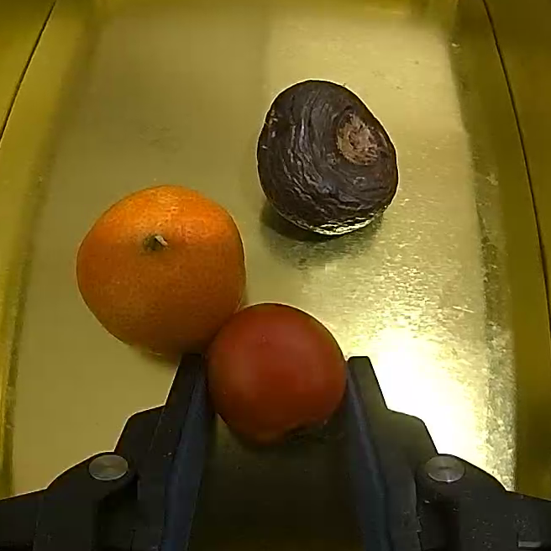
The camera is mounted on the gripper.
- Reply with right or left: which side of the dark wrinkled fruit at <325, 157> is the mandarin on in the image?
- Left
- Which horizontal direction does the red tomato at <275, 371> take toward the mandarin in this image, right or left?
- Left
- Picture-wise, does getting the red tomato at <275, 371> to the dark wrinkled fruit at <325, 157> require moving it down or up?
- Up
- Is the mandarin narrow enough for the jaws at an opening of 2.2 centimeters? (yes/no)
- No
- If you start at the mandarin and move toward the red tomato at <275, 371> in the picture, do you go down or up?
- Down
